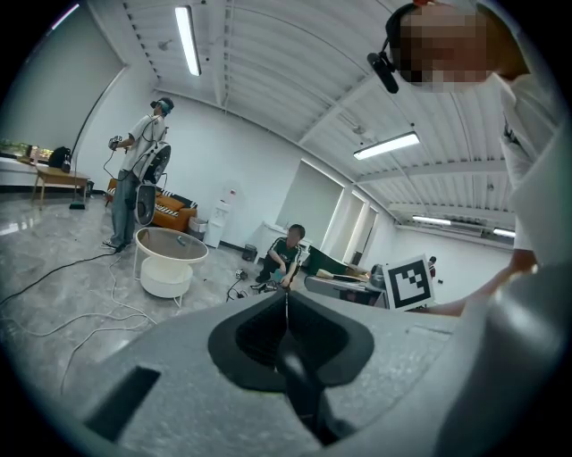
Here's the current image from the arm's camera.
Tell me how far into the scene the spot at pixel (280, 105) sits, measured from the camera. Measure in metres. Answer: The estimated depth of the spot at pixel (280, 105) from the camera is 2.022 metres.
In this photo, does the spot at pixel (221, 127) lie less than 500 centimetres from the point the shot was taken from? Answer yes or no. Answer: yes
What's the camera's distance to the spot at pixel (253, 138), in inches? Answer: Relative to the camera, the spot at pixel (253, 138) sits at a depth of 104.2 inches.
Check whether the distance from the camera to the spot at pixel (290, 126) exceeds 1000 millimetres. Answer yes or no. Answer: yes
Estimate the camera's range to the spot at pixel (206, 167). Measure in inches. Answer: The camera is separated from the spot at pixel (206, 167) by 96.1 inches.
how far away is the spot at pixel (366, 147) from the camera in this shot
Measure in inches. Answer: The spot at pixel (366, 147) appears at a camera distance of 75.1 inches.
